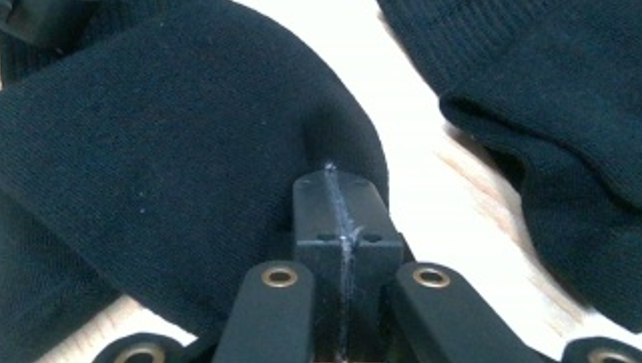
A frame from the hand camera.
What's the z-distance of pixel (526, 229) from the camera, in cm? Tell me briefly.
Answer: Seen from the camera, pixel (526, 229) lies at a depth of 11.7 centimeters.
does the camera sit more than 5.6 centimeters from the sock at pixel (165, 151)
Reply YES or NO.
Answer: YES
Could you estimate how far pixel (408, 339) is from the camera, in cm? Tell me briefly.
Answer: The camera is separated from pixel (408, 339) by 6.5 centimeters.
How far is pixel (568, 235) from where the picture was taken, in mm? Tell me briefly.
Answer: The distance between the lens and pixel (568, 235) is 106 millimeters.
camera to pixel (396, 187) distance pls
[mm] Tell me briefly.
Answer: Pixel (396, 187) sits 121 millimeters from the camera.
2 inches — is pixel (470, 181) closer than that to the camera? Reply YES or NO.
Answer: NO
